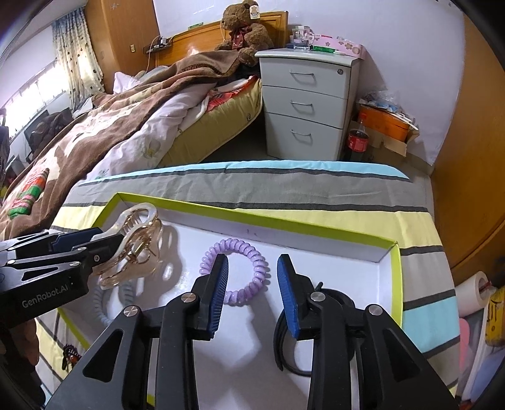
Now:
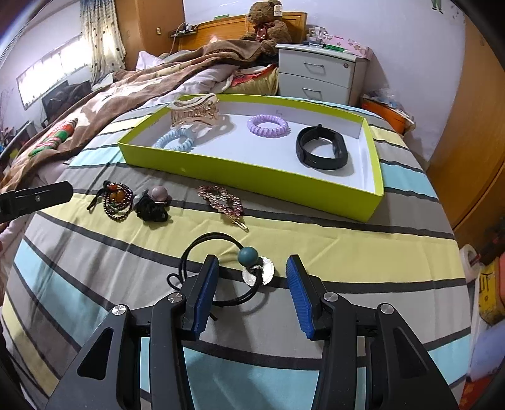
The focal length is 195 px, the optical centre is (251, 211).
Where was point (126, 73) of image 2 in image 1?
[103, 97]
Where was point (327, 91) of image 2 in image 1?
[320, 104]
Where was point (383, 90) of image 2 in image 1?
[381, 93]
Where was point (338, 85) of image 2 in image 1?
[332, 96]
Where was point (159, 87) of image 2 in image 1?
[127, 123]
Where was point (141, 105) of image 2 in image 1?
[102, 157]
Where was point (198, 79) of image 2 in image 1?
[165, 111]
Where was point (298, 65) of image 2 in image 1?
[283, 75]
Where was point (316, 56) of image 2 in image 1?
[304, 63]
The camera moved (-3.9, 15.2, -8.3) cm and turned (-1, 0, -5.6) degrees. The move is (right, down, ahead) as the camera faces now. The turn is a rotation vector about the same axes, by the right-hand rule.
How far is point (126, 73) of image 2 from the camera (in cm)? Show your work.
Same point in image 1: (103, 97)
Lens distortion: too large to triangulate
Depth by eye ≈ 123.6 cm
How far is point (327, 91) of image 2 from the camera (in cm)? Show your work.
Same point in image 1: (320, 104)
Lens distortion: too large to triangulate
Depth by eye ≈ 74.8 cm
